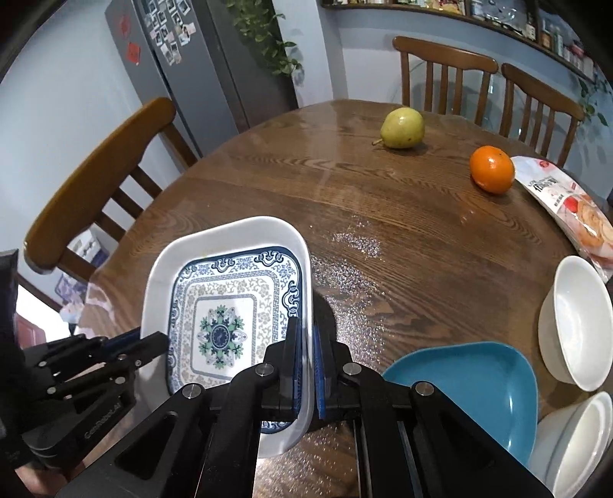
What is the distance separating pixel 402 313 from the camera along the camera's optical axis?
0.535 ft

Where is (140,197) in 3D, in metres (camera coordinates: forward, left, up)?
(1.127, 0.984, 0.384)

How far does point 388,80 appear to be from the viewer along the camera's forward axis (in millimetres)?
892

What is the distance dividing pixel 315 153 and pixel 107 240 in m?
1.87

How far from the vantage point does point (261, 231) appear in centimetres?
15.8

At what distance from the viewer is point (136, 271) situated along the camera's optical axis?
0.24 meters

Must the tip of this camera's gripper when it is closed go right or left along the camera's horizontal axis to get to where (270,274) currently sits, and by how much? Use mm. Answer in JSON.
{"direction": "left", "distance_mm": 23}

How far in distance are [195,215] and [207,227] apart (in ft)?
0.12

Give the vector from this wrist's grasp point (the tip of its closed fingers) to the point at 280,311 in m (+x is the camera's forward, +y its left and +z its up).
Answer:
(0.009, 0.015, 0.007)

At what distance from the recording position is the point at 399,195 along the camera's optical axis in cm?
22.9

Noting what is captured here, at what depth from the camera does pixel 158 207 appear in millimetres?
308

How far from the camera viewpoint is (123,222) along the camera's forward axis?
4.045 feet

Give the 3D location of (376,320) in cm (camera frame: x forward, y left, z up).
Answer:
(16.4, -5.3, -4.3)

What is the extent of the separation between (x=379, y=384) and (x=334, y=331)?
0.10 meters

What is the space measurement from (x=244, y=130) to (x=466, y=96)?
3.507 ft

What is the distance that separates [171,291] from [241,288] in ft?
0.25

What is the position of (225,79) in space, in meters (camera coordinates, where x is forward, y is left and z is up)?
(0.734, 0.335, 0.773)

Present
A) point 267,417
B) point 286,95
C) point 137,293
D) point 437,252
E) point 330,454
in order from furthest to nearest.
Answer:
1. point 286,95
2. point 137,293
3. point 437,252
4. point 330,454
5. point 267,417

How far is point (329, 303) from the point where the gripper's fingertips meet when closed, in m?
0.05

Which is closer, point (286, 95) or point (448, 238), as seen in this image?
point (448, 238)

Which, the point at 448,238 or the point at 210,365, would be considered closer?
the point at 210,365

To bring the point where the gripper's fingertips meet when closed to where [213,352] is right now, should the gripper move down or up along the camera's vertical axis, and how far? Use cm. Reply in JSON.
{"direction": "down", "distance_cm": 2.5}

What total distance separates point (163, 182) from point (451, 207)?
6.031 ft

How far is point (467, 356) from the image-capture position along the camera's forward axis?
0.390 ft

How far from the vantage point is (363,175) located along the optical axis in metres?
0.26

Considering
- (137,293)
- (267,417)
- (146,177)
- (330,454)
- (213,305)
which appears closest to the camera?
(267,417)

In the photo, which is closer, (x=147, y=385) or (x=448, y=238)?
(x=147, y=385)
